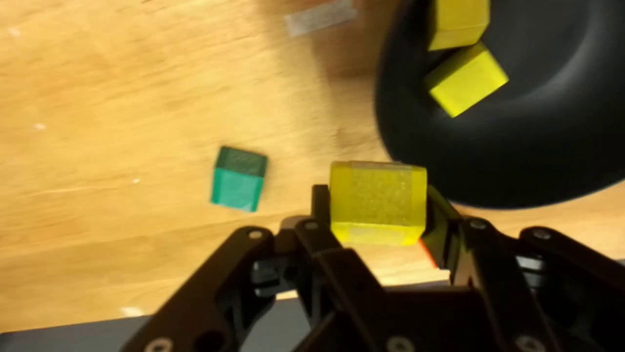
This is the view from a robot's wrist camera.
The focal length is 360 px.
Looking through the camera, the bowl at (x=518, y=161) is about 23.8 centimetres away.
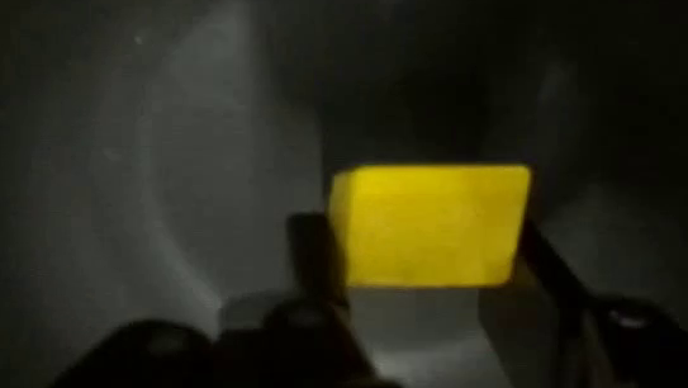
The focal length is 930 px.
Looking through the camera, the point at (x=382, y=364) is about 20.6 centimetres away.
